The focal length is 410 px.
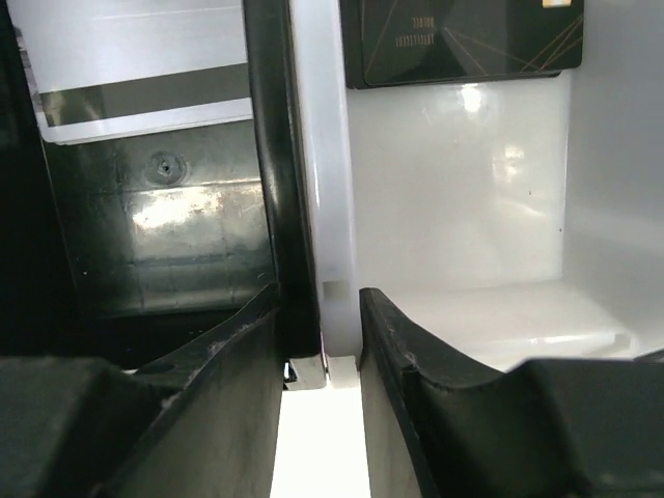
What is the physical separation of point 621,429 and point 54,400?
41 mm

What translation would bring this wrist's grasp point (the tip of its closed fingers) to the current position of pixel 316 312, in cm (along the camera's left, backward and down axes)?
(0.2, 4.3, -0.2)

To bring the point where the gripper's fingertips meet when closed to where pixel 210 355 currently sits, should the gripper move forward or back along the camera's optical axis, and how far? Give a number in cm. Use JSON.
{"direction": "back", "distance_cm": 6.9}

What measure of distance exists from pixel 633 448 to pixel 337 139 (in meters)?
0.074

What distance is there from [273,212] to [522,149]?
0.151 metres

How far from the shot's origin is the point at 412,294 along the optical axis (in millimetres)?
217

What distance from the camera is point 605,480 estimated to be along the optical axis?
27 mm

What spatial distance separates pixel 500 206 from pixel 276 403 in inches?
5.83

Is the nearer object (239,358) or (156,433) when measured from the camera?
(156,433)

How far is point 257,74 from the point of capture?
0.085 meters

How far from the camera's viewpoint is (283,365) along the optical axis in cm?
11.6

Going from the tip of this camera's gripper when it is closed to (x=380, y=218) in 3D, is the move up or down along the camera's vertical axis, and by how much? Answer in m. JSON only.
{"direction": "up", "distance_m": 0.035}

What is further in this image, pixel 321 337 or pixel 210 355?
pixel 321 337

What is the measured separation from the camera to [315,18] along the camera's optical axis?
0.269ft

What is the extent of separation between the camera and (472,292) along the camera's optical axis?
21.0 centimetres

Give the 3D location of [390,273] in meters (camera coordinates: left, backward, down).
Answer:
(-0.031, -0.213, 0.012)

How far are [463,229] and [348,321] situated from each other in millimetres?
118

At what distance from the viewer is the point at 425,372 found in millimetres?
71

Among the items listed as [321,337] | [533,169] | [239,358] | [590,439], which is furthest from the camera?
[533,169]

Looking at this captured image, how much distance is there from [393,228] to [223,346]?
0.441 feet

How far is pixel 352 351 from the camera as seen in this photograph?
11.0cm

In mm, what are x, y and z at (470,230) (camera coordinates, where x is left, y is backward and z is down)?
(-69, -203, -10)

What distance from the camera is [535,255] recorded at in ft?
0.678

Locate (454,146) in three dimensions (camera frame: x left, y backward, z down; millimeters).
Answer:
(-59, -193, -50)

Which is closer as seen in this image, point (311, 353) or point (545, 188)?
point (311, 353)

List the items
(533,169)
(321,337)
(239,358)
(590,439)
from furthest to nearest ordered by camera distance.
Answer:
(533,169) > (321,337) > (239,358) > (590,439)

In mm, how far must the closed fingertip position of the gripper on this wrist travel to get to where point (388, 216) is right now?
72
